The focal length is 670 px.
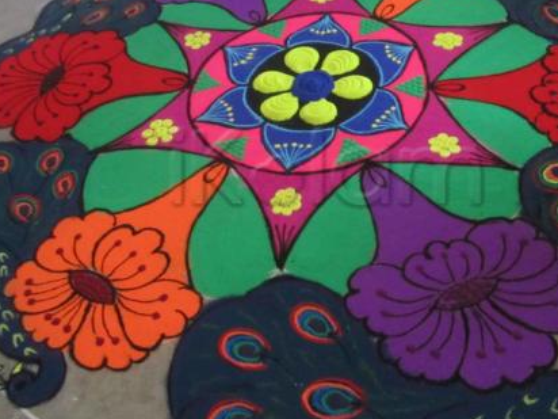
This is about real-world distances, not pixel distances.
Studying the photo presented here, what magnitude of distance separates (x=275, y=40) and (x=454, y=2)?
594 millimetres

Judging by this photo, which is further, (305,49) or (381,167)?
(305,49)

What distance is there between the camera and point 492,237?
5.07 ft

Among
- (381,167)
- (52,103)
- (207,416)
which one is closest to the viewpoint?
(207,416)

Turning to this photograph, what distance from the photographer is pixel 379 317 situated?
1468 mm

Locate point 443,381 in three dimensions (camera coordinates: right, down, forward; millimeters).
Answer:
(335, 349, 1368)

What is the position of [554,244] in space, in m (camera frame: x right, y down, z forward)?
(0.64, 0.08, 1.52)

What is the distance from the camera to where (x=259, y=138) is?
1824 mm

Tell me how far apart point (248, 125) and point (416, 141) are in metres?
0.46

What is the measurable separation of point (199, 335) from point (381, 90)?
2.81ft

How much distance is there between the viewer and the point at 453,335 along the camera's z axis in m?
1.42

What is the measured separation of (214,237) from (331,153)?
15.0 inches

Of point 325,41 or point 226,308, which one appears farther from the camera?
point 325,41

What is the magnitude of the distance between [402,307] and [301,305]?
225 millimetres

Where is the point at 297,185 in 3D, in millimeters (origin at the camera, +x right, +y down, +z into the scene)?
(47, -63, 1711)

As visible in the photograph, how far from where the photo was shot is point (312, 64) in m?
1.98

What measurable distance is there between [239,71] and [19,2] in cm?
93

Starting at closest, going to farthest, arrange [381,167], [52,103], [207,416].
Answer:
[207,416] < [381,167] < [52,103]

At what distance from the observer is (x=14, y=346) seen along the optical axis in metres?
1.54

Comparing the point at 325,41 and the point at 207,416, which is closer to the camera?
the point at 207,416

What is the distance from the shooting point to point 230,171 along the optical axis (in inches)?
69.5

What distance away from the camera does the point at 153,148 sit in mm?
1853

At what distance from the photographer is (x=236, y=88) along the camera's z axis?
6.40 feet
